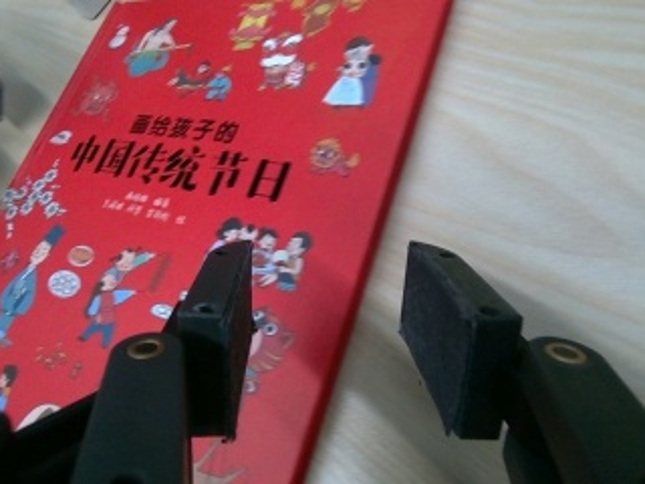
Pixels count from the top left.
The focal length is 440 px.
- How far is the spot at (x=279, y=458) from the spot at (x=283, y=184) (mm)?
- 83 millimeters.
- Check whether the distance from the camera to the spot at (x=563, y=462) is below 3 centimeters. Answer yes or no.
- No.
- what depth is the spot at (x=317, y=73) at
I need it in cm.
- 16.0 centimeters.
